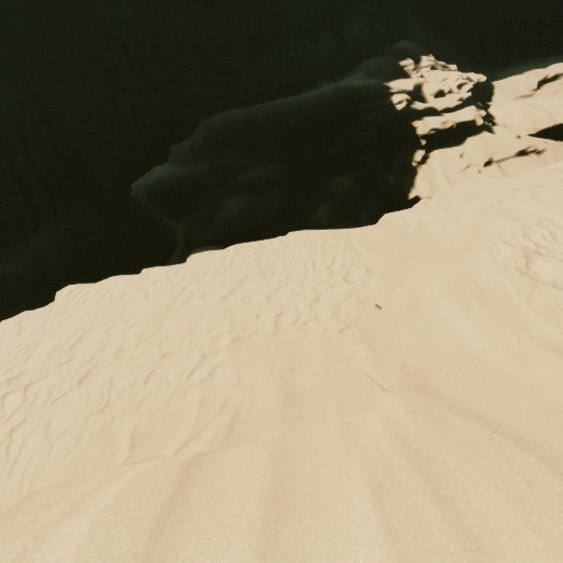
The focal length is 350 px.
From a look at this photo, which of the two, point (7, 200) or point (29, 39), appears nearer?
point (29, 39)

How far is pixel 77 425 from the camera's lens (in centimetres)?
569

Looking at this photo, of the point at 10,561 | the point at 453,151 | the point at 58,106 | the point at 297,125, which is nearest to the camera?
the point at 10,561

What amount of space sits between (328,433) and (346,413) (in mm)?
1312

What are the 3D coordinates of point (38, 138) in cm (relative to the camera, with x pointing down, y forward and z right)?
(-770, 1985, -1315)

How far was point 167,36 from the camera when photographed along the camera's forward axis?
1969 cm

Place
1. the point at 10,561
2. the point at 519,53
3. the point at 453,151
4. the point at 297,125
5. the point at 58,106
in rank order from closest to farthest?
the point at 10,561
the point at 453,151
the point at 297,125
the point at 58,106
the point at 519,53

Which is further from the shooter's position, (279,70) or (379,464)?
(279,70)

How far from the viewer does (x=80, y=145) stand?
20.3m

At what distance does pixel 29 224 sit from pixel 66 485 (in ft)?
72.6

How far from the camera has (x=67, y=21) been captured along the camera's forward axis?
18.5 m

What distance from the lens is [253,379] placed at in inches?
230

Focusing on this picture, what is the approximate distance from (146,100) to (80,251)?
9.28 meters

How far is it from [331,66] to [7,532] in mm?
23311

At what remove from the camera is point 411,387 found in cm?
353

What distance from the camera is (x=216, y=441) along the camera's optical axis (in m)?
3.99

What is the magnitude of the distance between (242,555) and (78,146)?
2345 cm

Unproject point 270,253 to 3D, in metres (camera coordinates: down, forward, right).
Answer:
(-0.90, 11.78, -0.35)

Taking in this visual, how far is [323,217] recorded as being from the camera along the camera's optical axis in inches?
662

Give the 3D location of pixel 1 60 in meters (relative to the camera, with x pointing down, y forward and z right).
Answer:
(-10.97, 18.58, -13.94)

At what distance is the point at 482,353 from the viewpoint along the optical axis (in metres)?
3.52

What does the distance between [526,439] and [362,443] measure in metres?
1.09

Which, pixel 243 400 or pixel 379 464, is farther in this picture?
pixel 243 400
